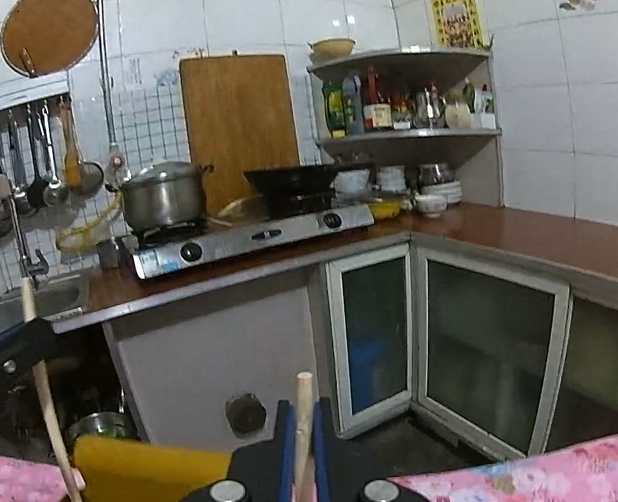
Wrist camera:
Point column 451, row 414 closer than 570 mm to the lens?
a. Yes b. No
b
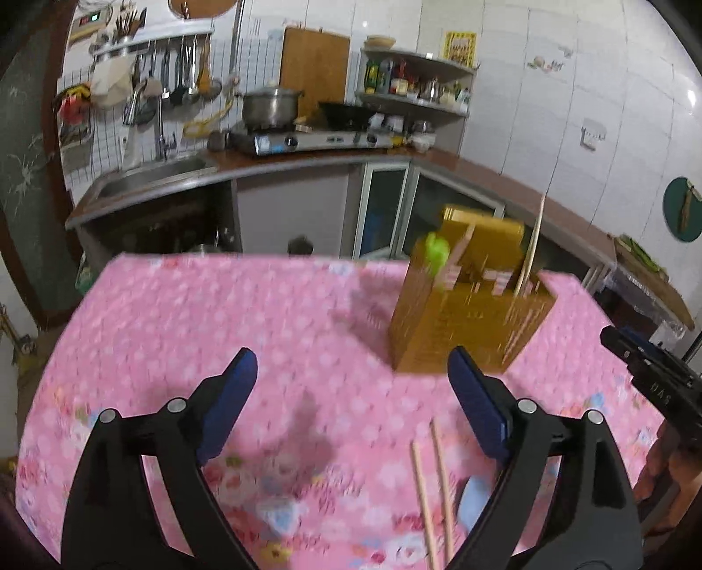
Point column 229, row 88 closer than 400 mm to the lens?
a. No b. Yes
a
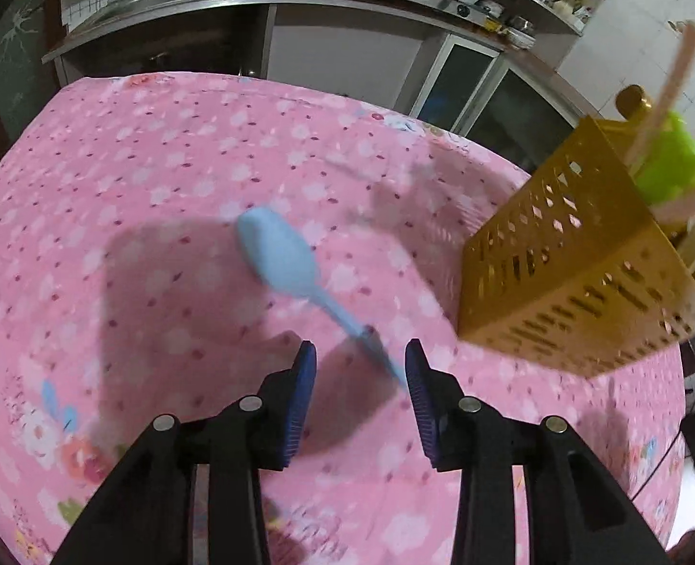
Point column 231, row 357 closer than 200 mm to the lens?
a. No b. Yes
b
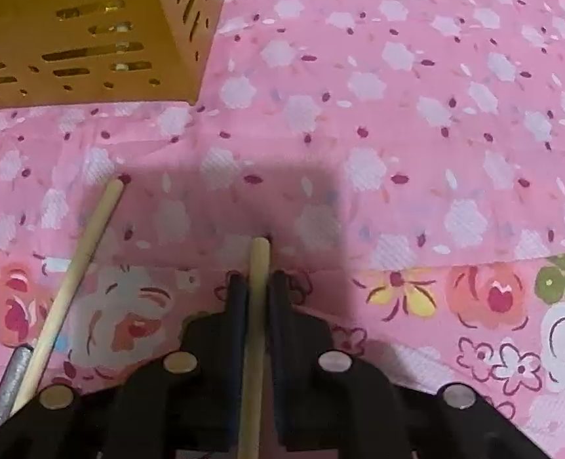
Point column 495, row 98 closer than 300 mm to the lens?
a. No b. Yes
b
